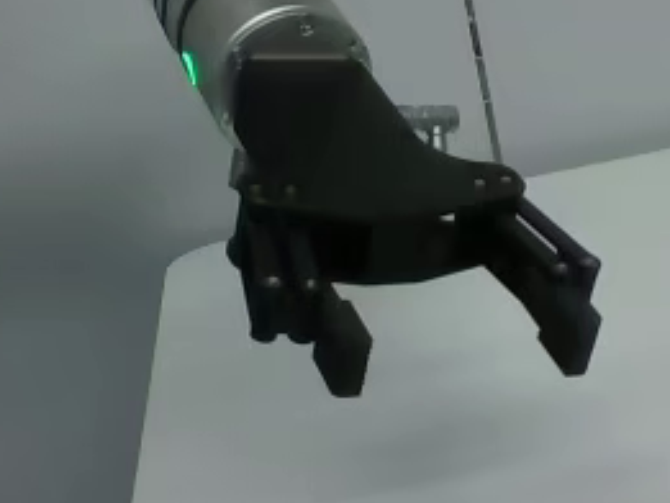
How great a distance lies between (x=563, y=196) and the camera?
855mm

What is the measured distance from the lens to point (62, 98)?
85.5 cm

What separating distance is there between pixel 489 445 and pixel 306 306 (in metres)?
0.16

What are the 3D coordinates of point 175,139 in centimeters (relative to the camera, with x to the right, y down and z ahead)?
(-8.9, -6.3, 86.8)

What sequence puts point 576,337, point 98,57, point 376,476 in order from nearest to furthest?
point 576,337 → point 376,476 → point 98,57

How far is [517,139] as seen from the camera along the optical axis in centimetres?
89.7

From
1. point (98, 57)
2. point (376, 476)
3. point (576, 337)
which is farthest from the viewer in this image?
point (98, 57)

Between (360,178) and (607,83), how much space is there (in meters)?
0.41

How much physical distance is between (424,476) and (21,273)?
358 mm

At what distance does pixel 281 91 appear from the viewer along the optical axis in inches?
20.16

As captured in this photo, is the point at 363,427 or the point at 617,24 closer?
the point at 363,427

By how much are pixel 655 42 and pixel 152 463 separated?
0.39 metres

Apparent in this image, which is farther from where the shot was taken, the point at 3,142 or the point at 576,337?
the point at 3,142

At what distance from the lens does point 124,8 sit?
837 millimetres

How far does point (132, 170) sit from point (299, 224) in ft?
1.24

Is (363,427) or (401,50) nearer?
(363,427)

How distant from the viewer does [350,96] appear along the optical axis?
1.695 feet

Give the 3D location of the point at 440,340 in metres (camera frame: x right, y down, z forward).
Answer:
(0.049, 0.041, 0.725)

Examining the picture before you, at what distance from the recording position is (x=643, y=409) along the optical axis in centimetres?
63.3

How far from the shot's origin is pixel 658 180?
0.85 metres

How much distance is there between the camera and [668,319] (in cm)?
69.9

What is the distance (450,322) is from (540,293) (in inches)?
8.54

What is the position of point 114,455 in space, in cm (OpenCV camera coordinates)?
(-13.2, 12.1, 94.2)
